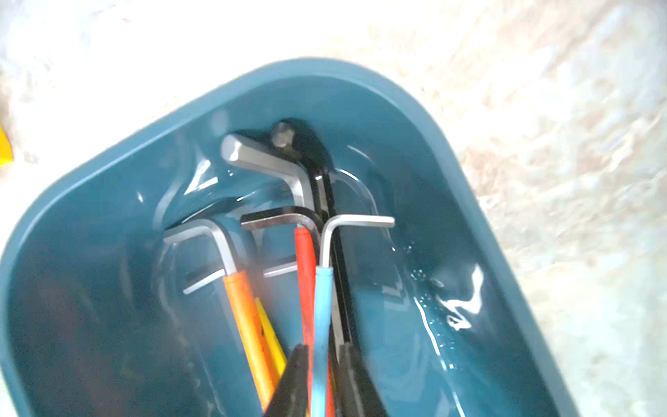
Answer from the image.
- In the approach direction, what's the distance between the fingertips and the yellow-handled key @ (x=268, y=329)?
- 0.033 meters
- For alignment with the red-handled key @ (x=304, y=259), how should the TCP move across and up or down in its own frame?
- 0.011 meters left; 0.017 meters up
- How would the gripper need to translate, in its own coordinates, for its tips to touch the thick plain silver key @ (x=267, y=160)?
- 0.024 meters left; 0.065 meters up; 0.031 meters forward
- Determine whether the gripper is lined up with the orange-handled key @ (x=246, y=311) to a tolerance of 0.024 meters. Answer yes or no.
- no
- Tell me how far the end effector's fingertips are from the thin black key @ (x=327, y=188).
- 0.074 meters
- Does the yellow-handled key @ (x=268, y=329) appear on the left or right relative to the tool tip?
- left
